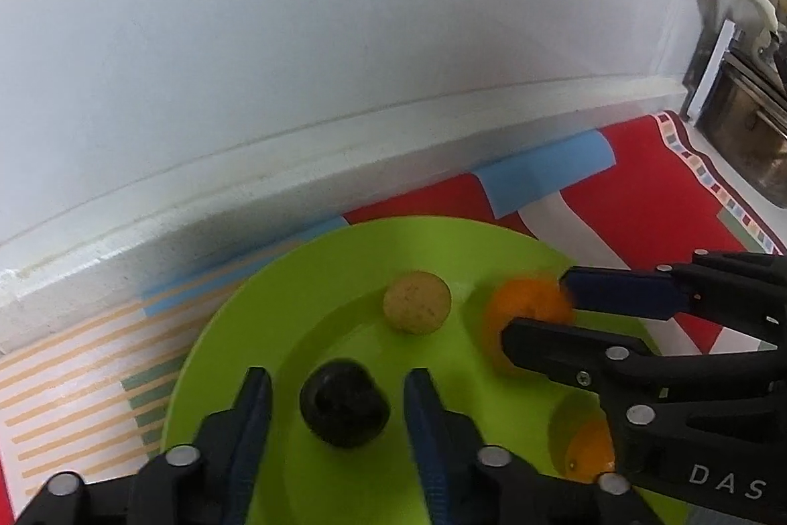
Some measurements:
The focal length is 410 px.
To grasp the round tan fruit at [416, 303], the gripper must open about 1.1 in.
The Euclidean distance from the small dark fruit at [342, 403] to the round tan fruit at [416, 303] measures 2.1 in.
